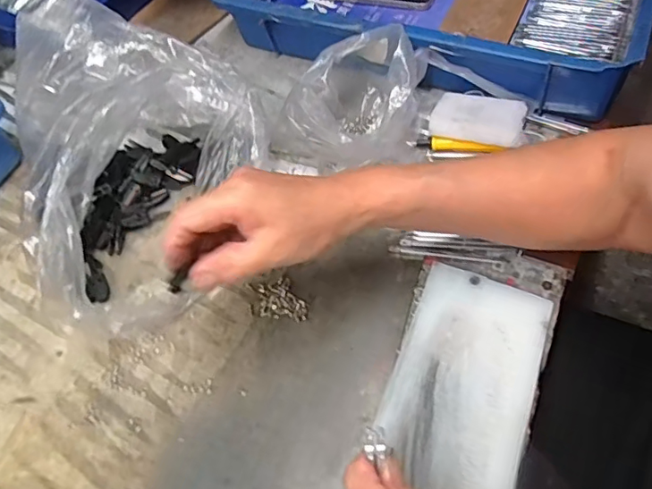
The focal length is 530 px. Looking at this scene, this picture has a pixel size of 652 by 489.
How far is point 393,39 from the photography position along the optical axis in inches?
18.05

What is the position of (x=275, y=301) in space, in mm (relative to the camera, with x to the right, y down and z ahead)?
(-37, 42, 434)

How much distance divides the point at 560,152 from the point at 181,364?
0.312 meters

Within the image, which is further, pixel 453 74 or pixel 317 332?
pixel 453 74

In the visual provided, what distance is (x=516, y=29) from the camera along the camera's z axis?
0.527 m

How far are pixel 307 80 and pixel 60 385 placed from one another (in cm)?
30.0

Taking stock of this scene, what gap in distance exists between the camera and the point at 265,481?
37.5 cm

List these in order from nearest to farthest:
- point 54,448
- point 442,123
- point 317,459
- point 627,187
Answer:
point 627,187
point 317,459
point 54,448
point 442,123

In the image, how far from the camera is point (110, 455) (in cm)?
40.1

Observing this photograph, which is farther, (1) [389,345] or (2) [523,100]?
(2) [523,100]

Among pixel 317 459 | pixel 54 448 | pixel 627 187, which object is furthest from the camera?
pixel 54 448

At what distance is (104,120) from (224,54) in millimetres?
253

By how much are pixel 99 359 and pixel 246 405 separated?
124 mm

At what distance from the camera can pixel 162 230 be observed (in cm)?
49.2

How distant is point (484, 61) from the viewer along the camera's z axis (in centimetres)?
44.3

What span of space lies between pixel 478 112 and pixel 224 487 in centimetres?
34.4

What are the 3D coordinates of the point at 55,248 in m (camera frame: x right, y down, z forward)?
(-0.182, -0.001, 0.383)

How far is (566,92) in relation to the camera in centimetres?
46.5

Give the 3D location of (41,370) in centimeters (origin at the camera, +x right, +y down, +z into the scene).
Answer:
(-21.2, 9.0, 44.0)

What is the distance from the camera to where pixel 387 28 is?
452mm

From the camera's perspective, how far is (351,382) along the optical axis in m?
0.395

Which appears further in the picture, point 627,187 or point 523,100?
point 523,100

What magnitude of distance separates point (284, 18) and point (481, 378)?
0.373 m
